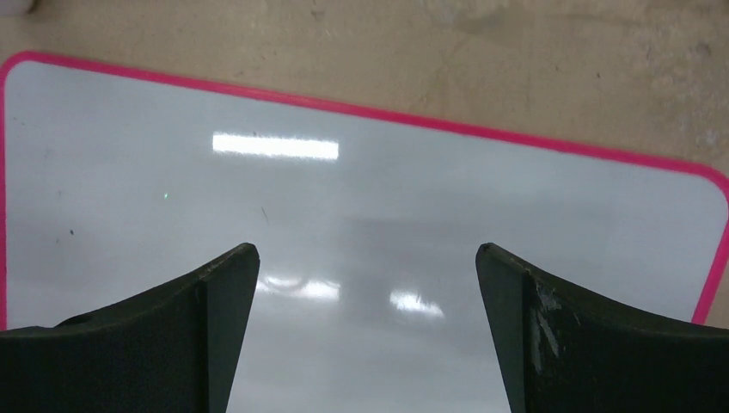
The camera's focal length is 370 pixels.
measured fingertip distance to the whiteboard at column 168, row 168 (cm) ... 15
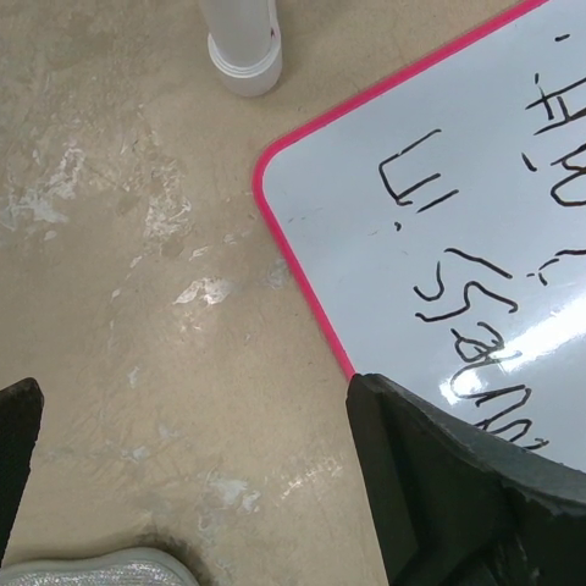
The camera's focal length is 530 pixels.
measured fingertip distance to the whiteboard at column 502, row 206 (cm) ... 21
